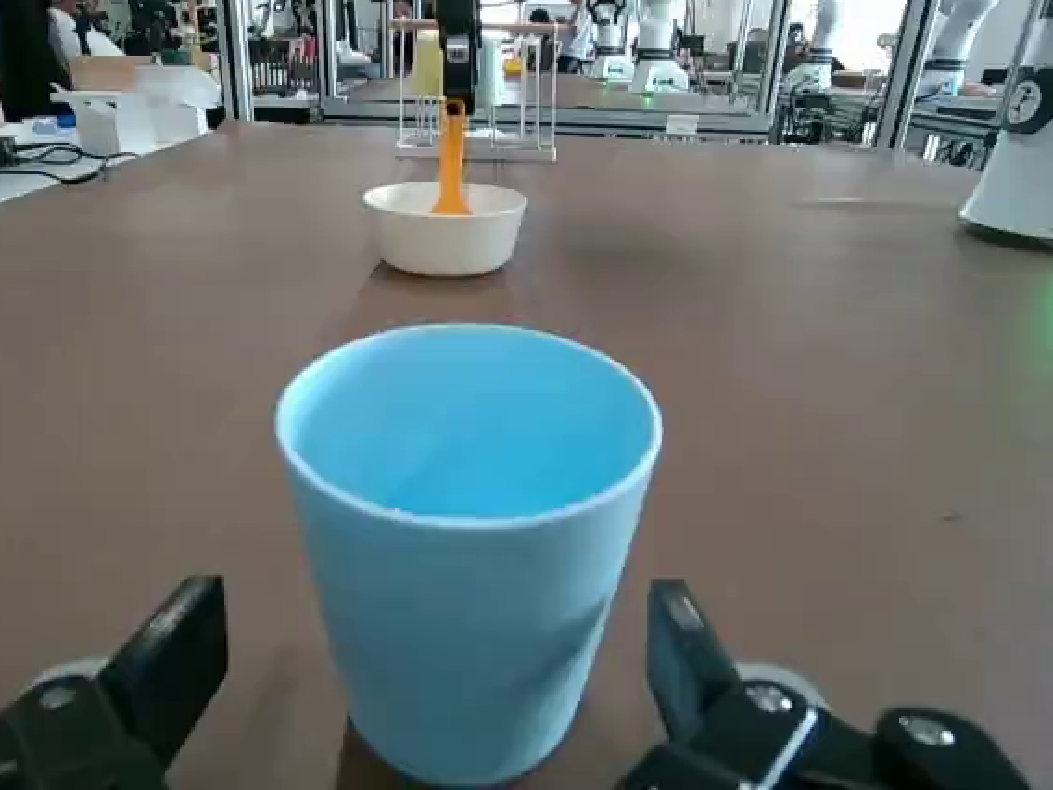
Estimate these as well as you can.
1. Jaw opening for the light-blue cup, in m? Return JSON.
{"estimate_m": 0.064}
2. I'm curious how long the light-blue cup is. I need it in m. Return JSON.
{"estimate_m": 0.100}
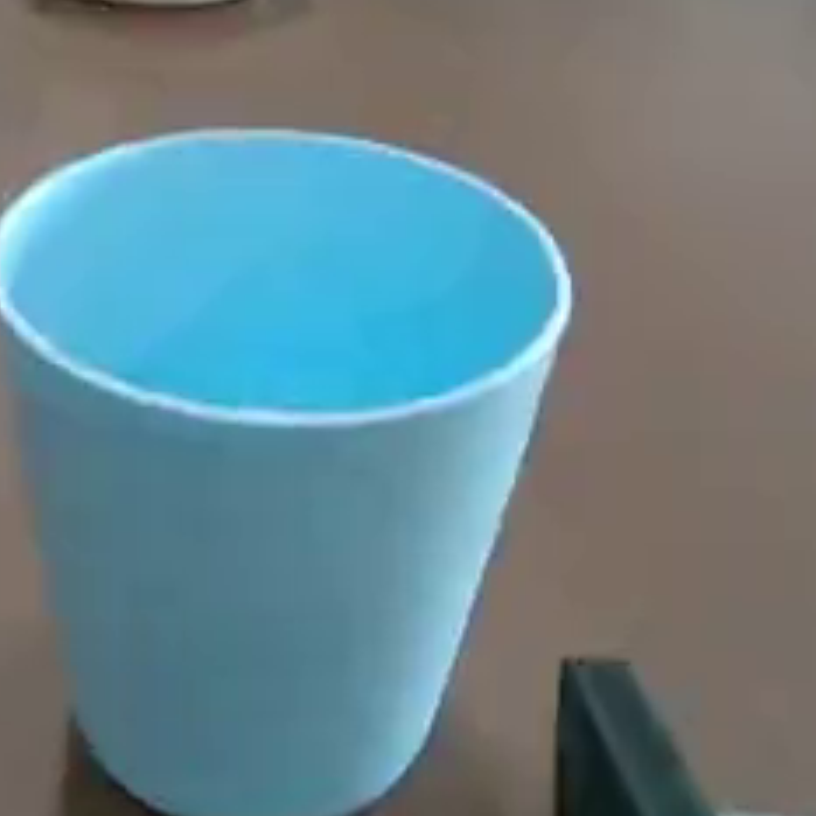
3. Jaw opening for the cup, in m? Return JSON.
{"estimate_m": 0.066}
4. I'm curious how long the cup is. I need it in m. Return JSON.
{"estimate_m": 0.101}
